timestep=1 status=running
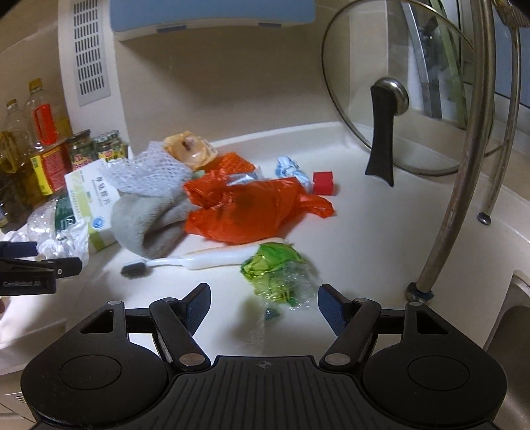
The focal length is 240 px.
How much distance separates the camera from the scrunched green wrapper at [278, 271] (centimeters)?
20.5 cm.
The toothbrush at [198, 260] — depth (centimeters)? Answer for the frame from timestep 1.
24.6 cm.
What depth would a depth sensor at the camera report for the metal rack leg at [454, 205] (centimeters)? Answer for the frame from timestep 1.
13.8 cm.
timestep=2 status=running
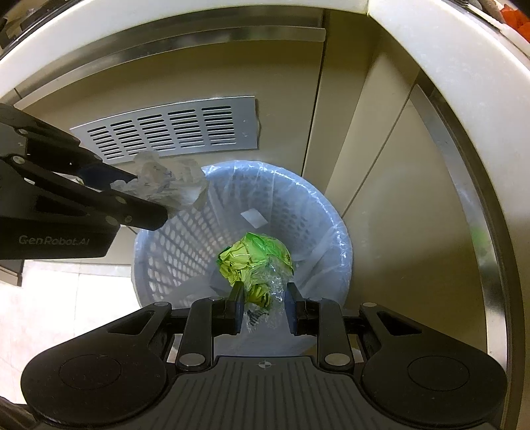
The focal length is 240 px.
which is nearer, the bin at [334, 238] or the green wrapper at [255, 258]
The green wrapper.
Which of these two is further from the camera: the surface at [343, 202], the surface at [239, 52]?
The surface at [343, 202].
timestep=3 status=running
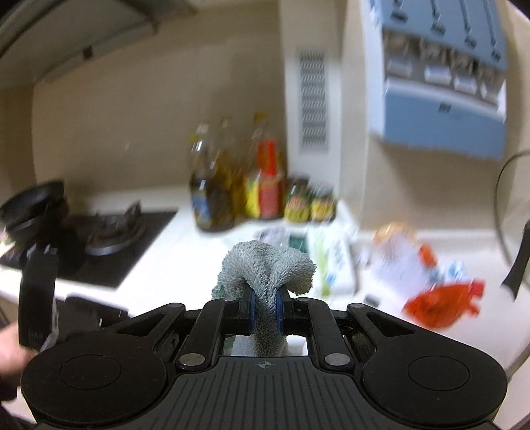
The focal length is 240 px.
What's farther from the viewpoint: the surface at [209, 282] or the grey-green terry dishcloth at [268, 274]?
The surface at [209, 282].
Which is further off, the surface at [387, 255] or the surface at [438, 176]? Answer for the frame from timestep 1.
The surface at [438, 176].
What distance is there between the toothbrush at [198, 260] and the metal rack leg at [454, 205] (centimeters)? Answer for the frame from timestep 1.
23.2 cm.
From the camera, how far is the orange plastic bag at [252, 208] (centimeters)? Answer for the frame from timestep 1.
24.3 cm.
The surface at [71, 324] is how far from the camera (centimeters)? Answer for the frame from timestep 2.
66.4 cm.
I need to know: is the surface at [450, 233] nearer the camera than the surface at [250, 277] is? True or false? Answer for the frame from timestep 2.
True.
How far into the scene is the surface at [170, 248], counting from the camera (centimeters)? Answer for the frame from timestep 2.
31.6 cm.
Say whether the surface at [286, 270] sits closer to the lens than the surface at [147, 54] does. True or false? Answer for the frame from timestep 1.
True.
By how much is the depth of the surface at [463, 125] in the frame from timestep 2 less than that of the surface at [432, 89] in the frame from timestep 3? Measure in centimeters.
21.4 cm.
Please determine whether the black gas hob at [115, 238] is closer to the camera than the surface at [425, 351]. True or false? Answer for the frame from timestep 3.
False.
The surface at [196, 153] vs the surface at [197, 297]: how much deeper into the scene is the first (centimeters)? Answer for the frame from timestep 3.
12.3 cm.
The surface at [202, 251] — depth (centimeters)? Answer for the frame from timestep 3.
57.8 cm.
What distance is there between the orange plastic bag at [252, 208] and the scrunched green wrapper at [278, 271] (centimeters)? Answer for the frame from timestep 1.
7.1 cm.
